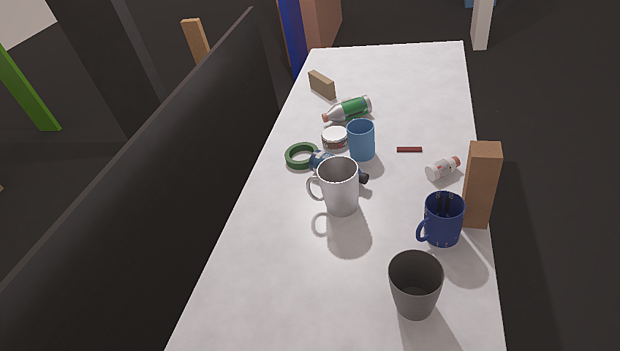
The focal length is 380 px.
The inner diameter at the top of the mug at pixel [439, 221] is 7.8 centimeters.
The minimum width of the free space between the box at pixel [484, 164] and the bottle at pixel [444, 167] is 10.3 centimeters.
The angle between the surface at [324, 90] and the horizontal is 90°.
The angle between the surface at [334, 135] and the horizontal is 0°.
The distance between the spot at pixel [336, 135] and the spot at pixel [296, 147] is 12.8 centimeters.
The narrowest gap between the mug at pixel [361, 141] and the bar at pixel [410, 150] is 6.2 centimeters.
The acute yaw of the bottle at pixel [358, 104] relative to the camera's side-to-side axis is 19°.
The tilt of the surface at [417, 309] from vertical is 7°.
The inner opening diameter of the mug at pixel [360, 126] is 7.2 centimeters.
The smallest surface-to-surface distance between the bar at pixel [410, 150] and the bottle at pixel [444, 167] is 8.1 centimeters.
